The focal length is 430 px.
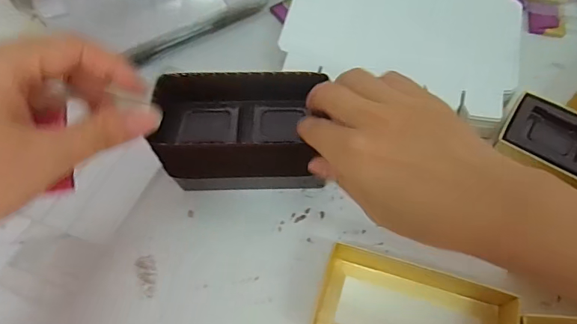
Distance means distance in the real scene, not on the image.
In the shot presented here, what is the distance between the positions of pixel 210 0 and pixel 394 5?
162mm

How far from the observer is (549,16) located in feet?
1.238

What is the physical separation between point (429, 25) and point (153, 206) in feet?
0.880

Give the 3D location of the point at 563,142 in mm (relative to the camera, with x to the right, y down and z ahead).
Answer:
(201, -14, 292)

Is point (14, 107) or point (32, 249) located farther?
point (32, 249)

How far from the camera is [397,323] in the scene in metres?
0.274

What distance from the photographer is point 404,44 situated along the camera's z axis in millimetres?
353

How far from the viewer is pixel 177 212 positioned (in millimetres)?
320

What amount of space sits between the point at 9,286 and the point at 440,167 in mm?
288

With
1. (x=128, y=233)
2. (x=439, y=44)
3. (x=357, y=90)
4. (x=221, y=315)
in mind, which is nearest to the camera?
(x=357, y=90)

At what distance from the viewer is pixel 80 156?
19.9 centimetres

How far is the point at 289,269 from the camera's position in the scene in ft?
0.961

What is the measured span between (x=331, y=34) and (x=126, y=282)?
0.245 m

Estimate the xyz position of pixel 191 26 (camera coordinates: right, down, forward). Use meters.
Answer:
(-0.081, -0.116, 0.374)

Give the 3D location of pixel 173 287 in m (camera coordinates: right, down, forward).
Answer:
(-0.075, 0.084, 0.293)

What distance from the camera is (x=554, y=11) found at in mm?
380

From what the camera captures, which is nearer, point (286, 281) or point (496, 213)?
point (496, 213)

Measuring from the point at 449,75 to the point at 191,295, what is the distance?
0.832 ft

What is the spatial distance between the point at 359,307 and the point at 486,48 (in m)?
0.230

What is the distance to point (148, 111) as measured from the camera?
21.7 cm

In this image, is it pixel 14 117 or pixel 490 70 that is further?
pixel 490 70

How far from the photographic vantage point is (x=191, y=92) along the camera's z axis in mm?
294

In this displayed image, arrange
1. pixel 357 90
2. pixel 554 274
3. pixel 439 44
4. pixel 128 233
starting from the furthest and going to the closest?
1. pixel 439 44
2. pixel 128 233
3. pixel 357 90
4. pixel 554 274
